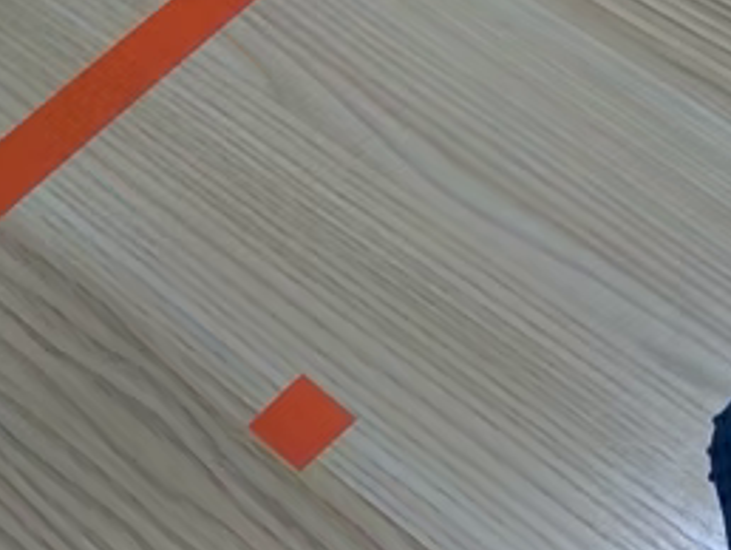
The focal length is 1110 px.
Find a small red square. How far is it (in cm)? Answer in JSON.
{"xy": [304, 418], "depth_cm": 28.7}
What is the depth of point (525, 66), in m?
0.336
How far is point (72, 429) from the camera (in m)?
0.285
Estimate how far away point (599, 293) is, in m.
0.304
